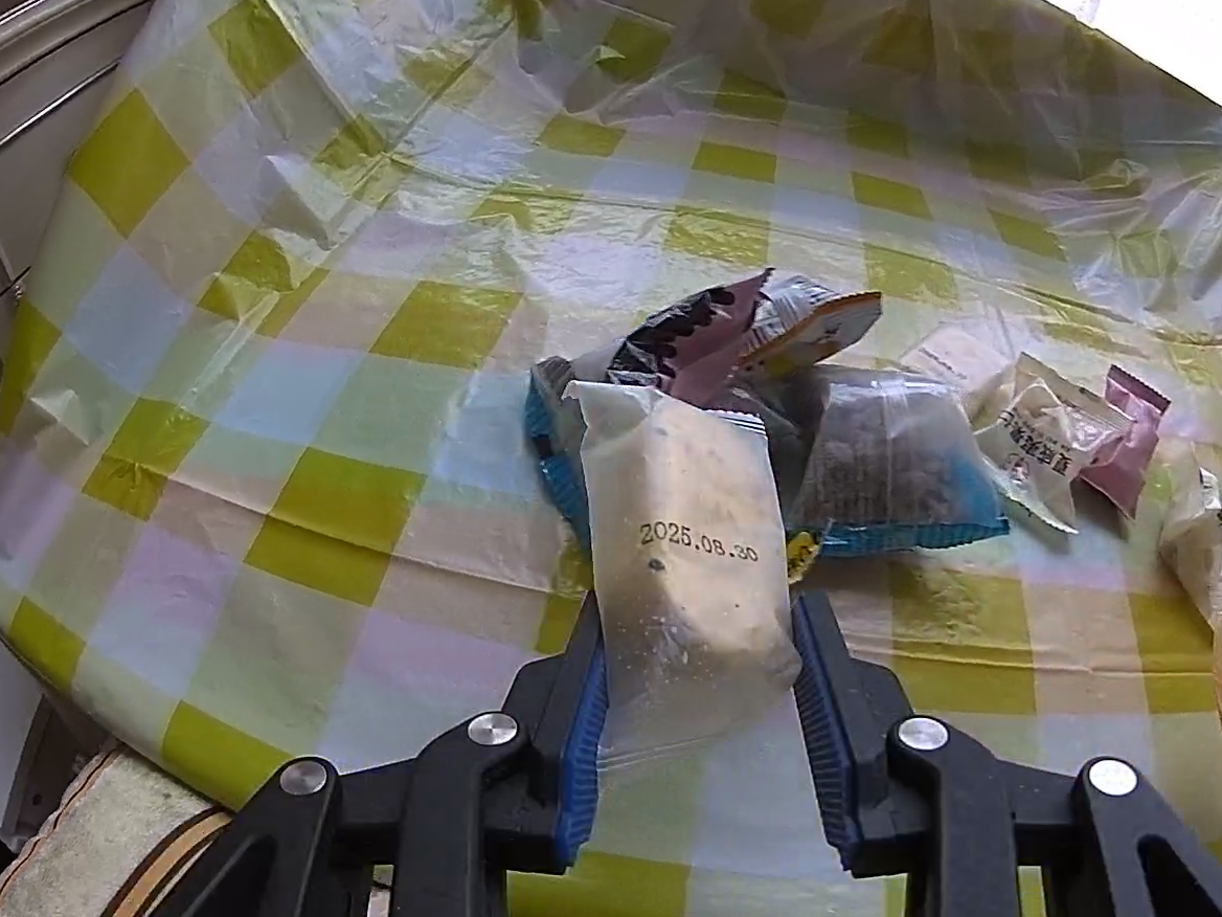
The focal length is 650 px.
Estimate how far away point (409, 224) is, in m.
0.319
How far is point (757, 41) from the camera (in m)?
0.465
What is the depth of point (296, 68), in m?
0.274
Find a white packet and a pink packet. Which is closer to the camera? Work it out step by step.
White packet: pixel (688, 530), depth ≈ 11.6 cm
Pink packet: pixel (1118, 472), depth ≈ 24.4 cm
Depths: 11.6 < 24.4
Closer to the camera: white packet
